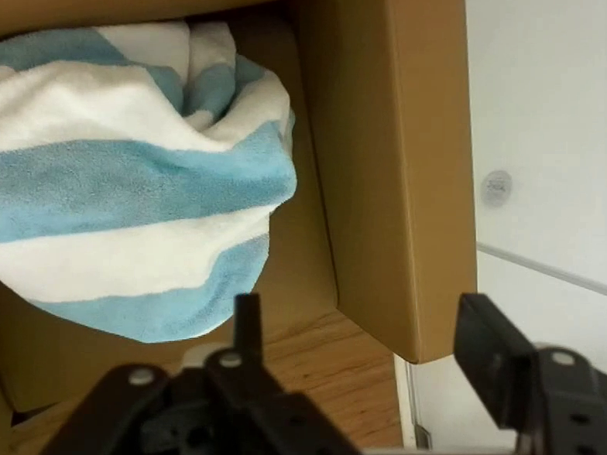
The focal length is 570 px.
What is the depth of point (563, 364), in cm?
12.1
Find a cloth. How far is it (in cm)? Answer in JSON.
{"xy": [125, 187], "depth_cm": 56.5}
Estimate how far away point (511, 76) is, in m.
0.996
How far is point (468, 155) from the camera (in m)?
0.713
